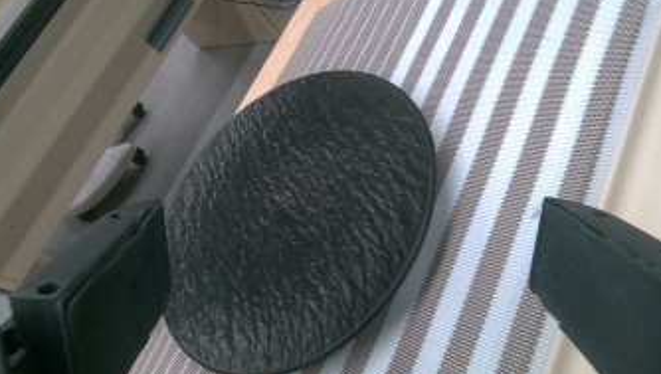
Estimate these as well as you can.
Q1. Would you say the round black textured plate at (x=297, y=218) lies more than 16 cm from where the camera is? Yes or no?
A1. Yes.

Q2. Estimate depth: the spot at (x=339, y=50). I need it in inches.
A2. 13.8 in.

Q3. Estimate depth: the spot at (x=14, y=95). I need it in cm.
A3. 103.6 cm.

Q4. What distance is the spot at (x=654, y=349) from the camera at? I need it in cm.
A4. 6.8 cm.

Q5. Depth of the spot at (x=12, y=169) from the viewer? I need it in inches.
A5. 41.9 in.

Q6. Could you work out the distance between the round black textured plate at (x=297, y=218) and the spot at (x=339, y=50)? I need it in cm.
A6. 15.6 cm.

